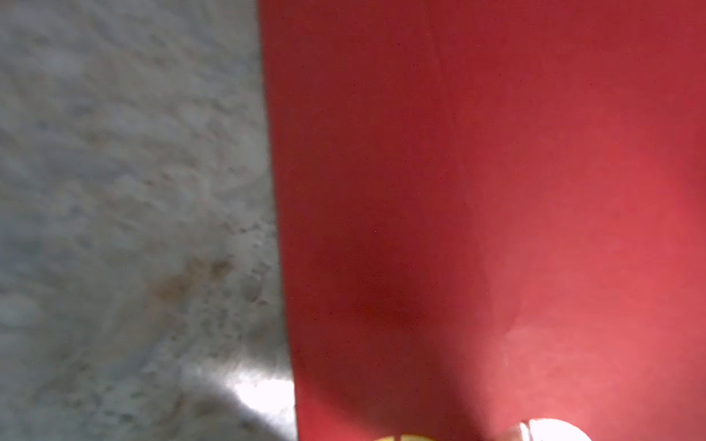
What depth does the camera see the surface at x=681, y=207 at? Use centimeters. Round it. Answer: 7 centimeters
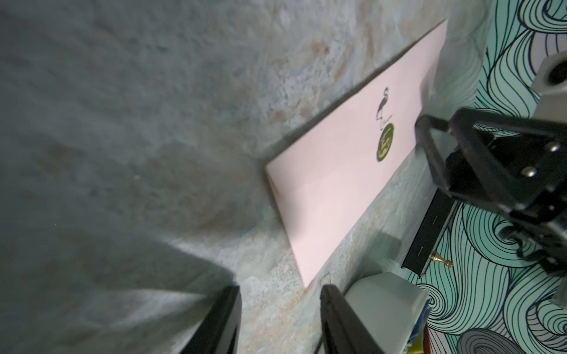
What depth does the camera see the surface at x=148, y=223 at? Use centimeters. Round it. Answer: 6 centimeters
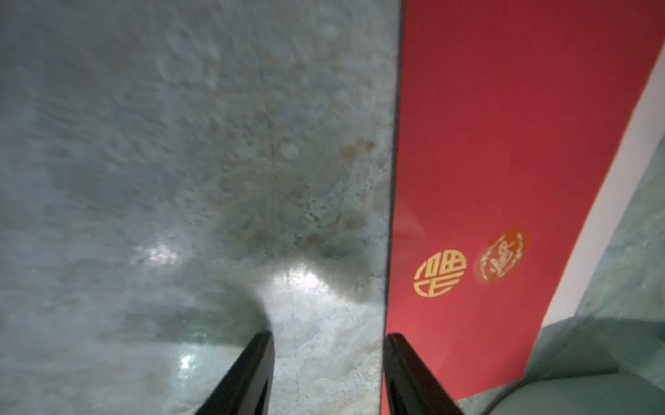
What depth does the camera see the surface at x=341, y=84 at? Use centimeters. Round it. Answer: 7 centimeters
